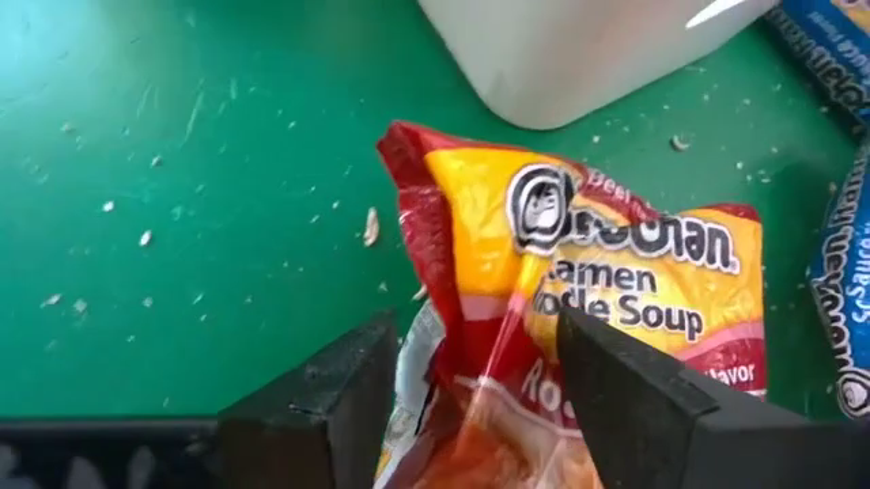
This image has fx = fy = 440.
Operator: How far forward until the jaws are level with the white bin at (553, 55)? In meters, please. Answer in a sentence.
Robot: Along the tool axis, the white bin at (553, 55) sits beyond the tool tip by 0.036 meters.
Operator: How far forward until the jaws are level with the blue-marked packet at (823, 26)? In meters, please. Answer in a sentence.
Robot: Along the tool axis, the blue-marked packet at (823, 26) sits beyond the tool tip by 0.099 meters.
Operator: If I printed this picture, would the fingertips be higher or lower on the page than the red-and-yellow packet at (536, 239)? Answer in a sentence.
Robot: In the picture, the fingertips appear lower than the red-and-yellow packet at (536, 239).
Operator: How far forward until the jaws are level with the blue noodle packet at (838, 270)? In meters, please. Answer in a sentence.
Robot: Along the tool axis, the blue noodle packet at (838, 270) sits beyond the tool tip by 0.034 meters.
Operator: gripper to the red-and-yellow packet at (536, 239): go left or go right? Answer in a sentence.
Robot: Horizontally, the red-and-yellow packet at (536, 239) is offset from the gripper to the right.
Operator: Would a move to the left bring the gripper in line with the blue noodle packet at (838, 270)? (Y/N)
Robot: N
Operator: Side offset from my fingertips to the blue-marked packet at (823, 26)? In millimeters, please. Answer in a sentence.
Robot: Measured left/right from the fingertips, the blue-marked packet at (823, 26) sits 143 millimeters right.
